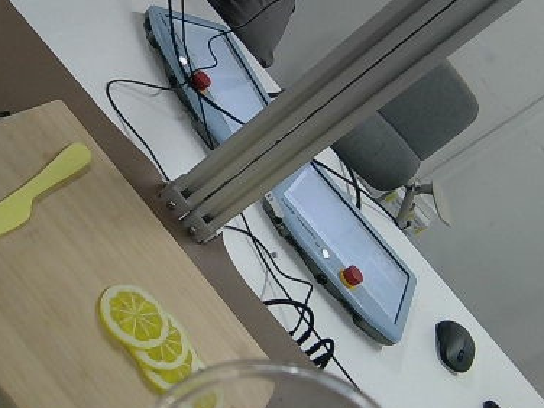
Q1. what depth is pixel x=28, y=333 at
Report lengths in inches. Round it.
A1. 17 inches.

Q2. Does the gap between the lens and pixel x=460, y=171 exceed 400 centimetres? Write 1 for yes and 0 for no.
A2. 0

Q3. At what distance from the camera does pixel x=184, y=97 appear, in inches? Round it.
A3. 39 inches.

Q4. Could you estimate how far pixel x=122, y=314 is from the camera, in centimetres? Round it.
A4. 51 centimetres.

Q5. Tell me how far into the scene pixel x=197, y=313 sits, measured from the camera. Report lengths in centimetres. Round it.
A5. 58 centimetres.

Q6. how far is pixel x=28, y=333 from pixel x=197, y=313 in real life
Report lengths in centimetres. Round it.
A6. 17 centimetres.

